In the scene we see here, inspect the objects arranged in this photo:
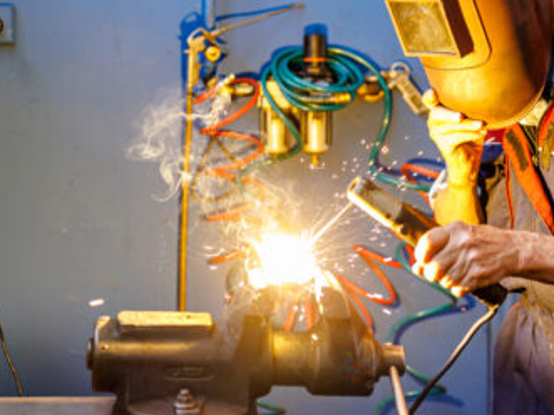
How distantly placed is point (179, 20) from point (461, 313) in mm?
941

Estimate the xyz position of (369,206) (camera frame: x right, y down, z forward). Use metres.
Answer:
(0.14, 0.00, 1.77)

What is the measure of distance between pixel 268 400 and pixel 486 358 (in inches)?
20.6

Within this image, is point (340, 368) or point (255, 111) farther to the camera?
point (255, 111)

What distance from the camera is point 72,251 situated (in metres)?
2.65

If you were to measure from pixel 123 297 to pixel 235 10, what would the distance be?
2.32 feet

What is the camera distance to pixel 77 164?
2642mm

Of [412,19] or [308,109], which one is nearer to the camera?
[412,19]

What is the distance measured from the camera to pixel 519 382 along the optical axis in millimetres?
1892

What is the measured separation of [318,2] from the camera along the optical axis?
2.62 meters

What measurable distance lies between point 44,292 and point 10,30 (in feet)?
1.95

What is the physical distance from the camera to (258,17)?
260cm

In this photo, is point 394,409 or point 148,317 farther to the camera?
point 394,409

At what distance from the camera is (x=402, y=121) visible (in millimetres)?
2634

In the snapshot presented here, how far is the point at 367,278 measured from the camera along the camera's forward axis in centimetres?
265

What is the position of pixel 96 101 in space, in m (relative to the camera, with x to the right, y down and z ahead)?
(-0.41, -0.24, 2.63)

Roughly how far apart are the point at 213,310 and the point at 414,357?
49cm

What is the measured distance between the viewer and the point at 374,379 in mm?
1666

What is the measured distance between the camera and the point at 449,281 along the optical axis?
1.65 meters

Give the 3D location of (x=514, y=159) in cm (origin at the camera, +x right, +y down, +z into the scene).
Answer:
(39, -8, 185)

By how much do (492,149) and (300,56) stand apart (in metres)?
0.66
